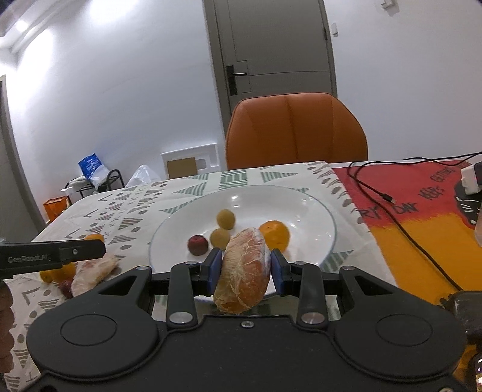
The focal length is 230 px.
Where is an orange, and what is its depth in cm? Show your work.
Position in the image: (276, 237)
Edges: (269, 220), (284, 251)
Size in pixels = sqrt((284 - 269)^2 + (251 - 220)^2) = 34 px
True size ≈ 3.6 cm
Distance = focal length * true size / size in pixels = 230 * 3.6 / 34 = 24.4 cm
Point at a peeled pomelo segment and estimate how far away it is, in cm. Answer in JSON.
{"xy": [245, 271], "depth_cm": 11.8}
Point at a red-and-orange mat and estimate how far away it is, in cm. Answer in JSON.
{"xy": [422, 217], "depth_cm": 26.1}
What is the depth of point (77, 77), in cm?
134.4
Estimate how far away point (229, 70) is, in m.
1.42
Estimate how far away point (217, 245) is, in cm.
25.4
